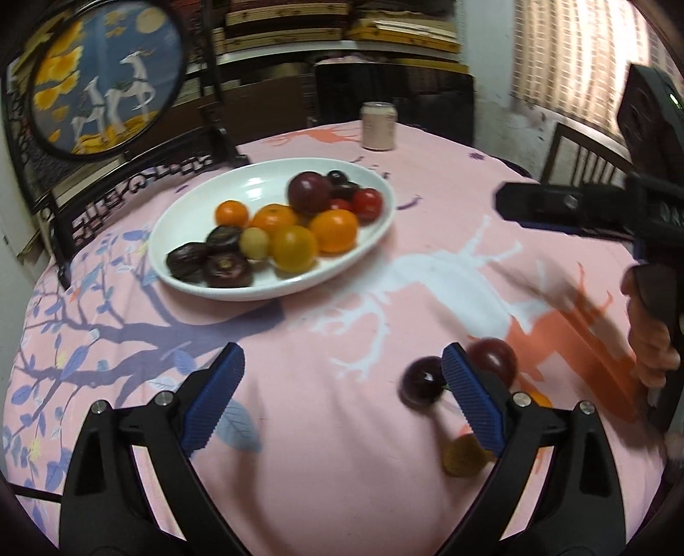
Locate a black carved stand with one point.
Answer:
(107, 77)

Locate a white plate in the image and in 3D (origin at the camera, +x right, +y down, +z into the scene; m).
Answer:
[193,205], at (-0.185, -0.081, 0.282)

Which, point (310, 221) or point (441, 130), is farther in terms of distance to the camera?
point (441, 130)

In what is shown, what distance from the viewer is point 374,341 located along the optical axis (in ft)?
0.565

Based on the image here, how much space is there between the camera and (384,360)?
0.161 m

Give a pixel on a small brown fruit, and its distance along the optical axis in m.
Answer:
(464, 456), 0.095 m

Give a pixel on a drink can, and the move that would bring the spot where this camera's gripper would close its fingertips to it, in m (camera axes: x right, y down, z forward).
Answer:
[378,126], offset (0.067, -0.295, 0.290)

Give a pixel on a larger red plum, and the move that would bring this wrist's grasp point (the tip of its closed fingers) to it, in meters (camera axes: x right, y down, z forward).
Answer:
(496, 357), offset (0.083, 0.011, -0.013)

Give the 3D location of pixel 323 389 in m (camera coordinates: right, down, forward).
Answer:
(-0.011, 0.071, 0.147)

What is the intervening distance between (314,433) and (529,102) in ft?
5.423

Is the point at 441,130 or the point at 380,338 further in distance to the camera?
the point at 441,130

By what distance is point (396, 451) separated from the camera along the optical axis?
4.57 inches

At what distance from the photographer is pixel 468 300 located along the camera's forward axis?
0.192 meters

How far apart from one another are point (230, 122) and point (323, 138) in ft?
2.303

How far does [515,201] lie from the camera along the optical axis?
0.327 feet

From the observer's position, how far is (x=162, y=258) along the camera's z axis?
202 millimetres

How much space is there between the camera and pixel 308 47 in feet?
2.863

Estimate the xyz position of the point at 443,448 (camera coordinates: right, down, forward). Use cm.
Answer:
(5.6, 9.9, 11.4)

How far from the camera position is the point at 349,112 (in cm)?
105.8

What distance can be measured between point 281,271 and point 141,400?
15.6cm

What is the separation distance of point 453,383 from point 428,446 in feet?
0.171

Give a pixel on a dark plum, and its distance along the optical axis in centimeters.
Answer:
(421,381), 12.7 centimeters

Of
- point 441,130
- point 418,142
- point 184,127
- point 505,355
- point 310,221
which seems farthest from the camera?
point 441,130
